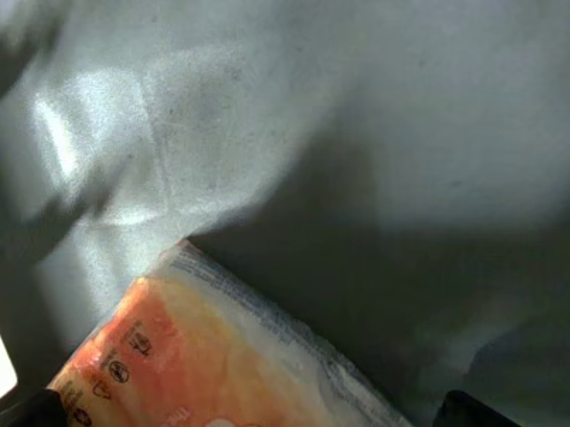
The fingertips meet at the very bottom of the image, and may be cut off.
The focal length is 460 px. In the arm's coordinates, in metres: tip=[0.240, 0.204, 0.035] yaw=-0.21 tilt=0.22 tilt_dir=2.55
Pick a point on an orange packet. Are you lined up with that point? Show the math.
Orange packet: pixel (215, 410)
Spot straight below the gripper: (244, 417)
Offset right in the image ≈ -0.004 m
Offset up in the image ≈ 0.007 m
Image right, in the arm's axes = (cos(yaw), sin(yaw)) = (cos(-0.21), sin(-0.21)) = (0.978, -0.208)
Image up, in the arm's axes = (-sin(yaw), cos(yaw)) = (0.208, 0.978)
Move = offset right * image right + offset up * image up = -0.004 * (0.978, -0.208) + 0.007 * (0.208, 0.978) = (-0.002, 0.008) m
Goal = tip + move = (0.240, 0.204) + (-0.002, 0.008) = (0.238, 0.212) m
Length of the move = sqrt((-0.002)^2 + 0.008^2) = 0.008 m
Lined up (within 0.02 m)? 0.008 < 0.02, so yes
